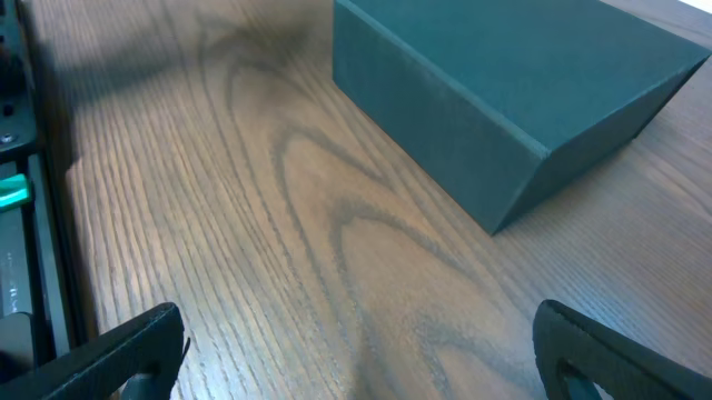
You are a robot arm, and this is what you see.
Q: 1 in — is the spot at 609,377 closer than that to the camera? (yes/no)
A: No.
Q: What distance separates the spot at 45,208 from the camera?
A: ~8.9 in.
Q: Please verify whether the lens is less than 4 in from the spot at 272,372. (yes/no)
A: No.
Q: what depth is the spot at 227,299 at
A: ~8.4 in.
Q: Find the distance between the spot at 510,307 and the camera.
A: ~8.5 in.
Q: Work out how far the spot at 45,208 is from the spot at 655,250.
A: ~15.9 in.
